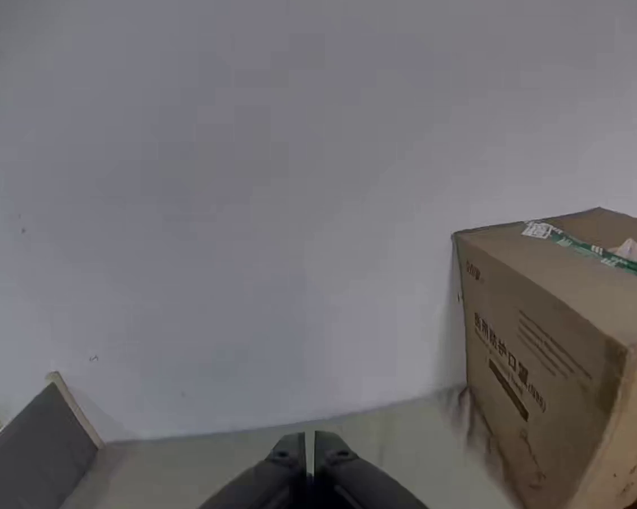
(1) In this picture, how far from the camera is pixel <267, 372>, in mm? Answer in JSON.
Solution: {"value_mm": 924}
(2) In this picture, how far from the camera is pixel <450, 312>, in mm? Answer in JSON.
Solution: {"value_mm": 868}
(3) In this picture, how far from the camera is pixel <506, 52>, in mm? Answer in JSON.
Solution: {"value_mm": 671}
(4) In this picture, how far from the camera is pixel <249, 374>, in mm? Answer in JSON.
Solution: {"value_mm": 930}
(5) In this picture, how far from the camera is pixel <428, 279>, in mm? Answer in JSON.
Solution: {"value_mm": 848}
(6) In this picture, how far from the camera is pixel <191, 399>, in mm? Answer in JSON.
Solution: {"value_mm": 961}
